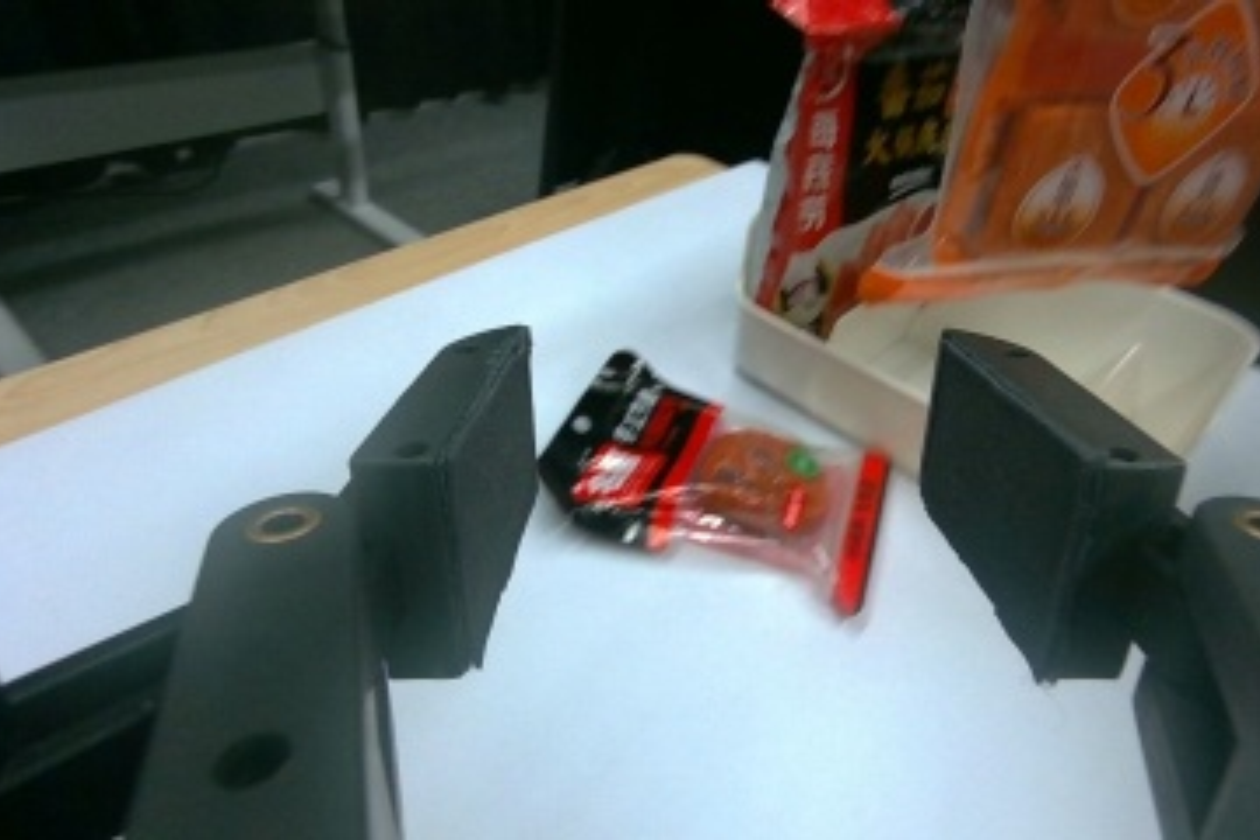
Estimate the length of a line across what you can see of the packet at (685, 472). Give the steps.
Actual size ~ 15.3 cm
Endpoints: (565, 423), (873, 549)
Size in the image = sqrt((873 - 565)**2 + (549 - 423)**2) = 333 px
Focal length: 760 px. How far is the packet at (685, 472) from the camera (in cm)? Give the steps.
Distance from the camera = focal length * actual size / size in the image = 760 * 15.3 / 333 = 34.9 cm
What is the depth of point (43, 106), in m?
1.348
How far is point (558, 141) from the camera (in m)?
1.553
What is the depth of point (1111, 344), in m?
0.420
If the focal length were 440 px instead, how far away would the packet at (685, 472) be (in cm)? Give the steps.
Distance from the camera = focal length * actual size / size in the image = 440 * 15.3 / 333 = 20.2 cm
